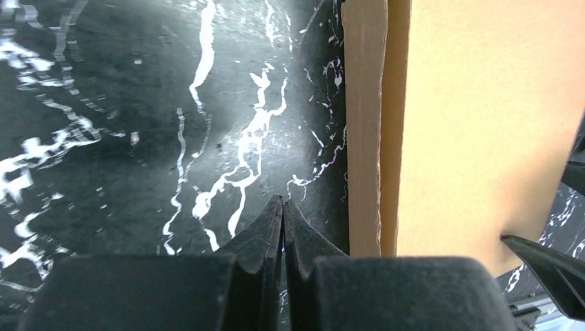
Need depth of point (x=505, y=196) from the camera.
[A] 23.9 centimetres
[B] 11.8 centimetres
[A]
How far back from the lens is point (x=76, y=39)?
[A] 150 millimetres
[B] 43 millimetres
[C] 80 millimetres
[A]
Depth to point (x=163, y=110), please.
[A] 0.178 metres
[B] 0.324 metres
[A]
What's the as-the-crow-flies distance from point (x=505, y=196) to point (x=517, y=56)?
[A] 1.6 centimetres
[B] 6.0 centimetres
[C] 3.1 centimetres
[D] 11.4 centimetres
[D]
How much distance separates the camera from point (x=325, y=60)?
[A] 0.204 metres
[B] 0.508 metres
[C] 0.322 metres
[A]
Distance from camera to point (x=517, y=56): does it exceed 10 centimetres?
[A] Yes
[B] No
[A]
